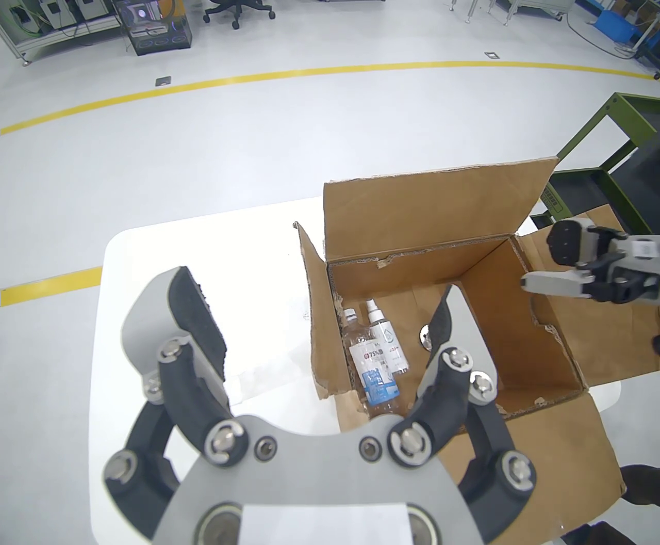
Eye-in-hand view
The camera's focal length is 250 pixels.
**Question:** Which of these is closer to the viewer: the white table at pixel (153, 247) or the black office chair at pixel (233, 7)?
**Answer:** The closer one is the white table.

**Question:** What distance separates pixel (584, 350) from the camera? In m, please.
**Answer:** Its depth is about 0.30 m.

**Question:** In this picture, how far from the camera is the computer case at pixel (151, 27)? In m, please.
**Answer:** About 1.81 m.

